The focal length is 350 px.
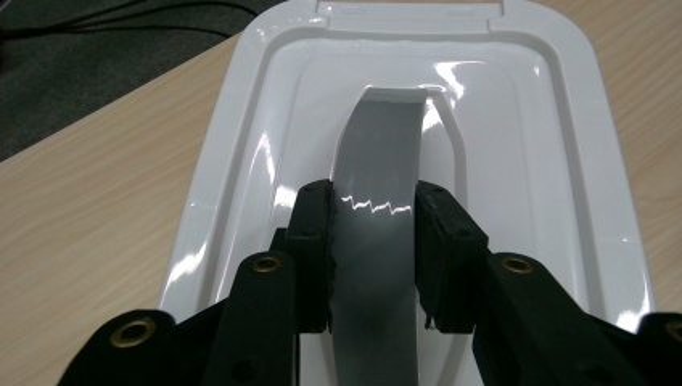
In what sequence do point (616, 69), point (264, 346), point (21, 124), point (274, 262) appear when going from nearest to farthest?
point (264, 346), point (274, 262), point (616, 69), point (21, 124)

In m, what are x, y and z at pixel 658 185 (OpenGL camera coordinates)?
(0.245, 0.006, -0.267)

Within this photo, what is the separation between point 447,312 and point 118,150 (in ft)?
1.102

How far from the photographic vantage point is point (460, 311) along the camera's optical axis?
3.11 inches

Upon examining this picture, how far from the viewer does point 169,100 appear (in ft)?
1.095

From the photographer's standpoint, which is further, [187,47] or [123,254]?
[187,47]

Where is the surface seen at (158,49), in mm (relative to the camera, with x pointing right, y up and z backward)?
(-645, 509, -1224)

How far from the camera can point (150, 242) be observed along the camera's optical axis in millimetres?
279

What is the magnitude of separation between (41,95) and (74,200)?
1240 millimetres

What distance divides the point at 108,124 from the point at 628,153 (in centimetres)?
45.6

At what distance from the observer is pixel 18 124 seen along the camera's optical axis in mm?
1147

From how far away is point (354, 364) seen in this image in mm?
85

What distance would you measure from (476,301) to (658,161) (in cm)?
30.1

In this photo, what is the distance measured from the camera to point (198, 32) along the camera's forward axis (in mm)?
1239

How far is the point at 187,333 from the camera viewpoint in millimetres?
64

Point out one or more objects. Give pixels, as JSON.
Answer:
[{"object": "handle", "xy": [378, 234]}]

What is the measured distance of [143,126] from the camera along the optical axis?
1.066 ft

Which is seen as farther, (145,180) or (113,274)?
(145,180)
